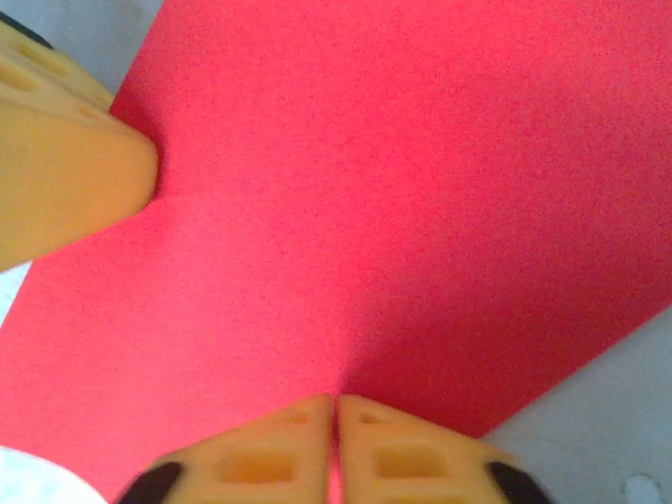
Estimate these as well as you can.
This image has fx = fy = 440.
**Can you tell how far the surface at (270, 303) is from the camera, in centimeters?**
roughly 9.7 centimeters

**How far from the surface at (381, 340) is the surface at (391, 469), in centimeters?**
roughly 2.3 centimeters

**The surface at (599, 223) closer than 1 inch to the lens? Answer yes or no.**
no

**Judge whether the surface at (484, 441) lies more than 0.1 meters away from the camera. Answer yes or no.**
no

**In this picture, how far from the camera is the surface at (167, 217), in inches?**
roughly 4.1 inches

